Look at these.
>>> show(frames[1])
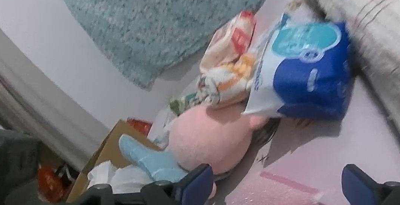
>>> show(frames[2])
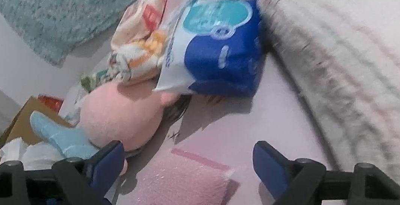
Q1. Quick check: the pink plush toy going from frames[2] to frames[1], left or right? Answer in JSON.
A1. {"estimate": "right"}

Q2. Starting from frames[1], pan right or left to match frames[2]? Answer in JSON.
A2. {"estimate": "right"}

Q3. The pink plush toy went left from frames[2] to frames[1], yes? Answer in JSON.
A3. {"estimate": "no"}

